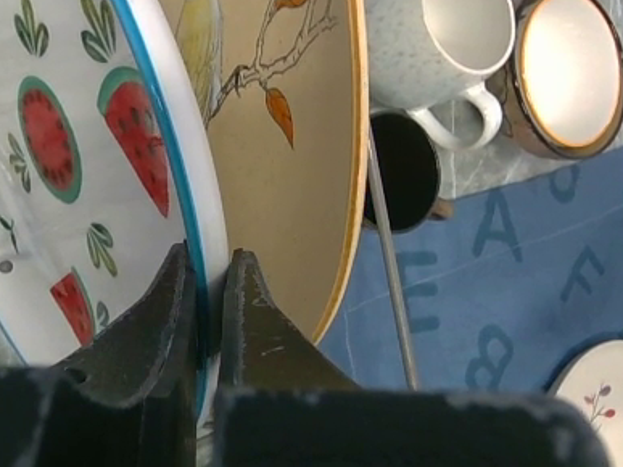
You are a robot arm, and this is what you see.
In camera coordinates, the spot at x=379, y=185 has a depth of 0.25 metres.
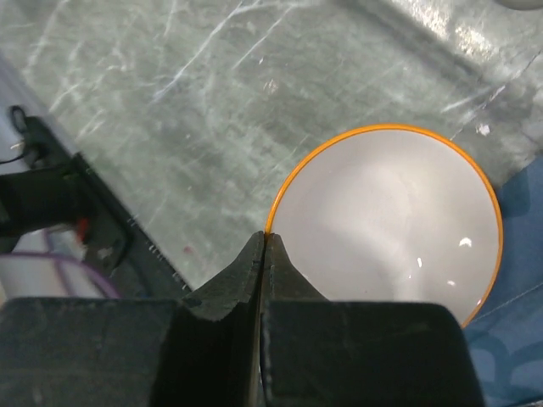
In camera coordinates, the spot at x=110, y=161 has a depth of 0.34 metres.
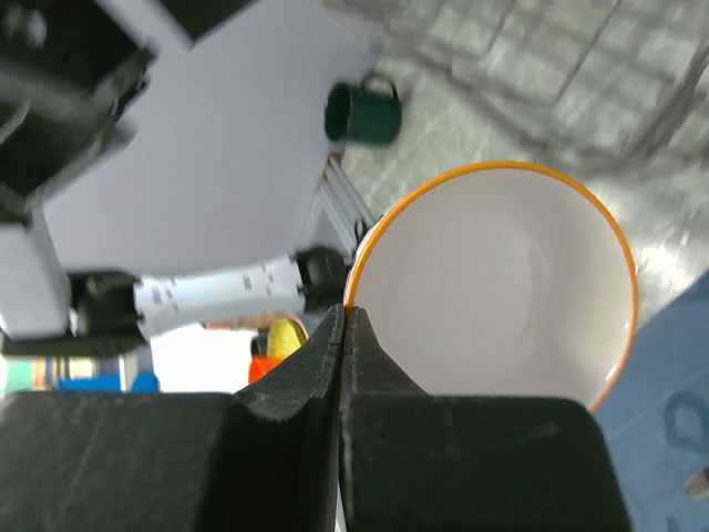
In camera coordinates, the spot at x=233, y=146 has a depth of 0.73 metres.
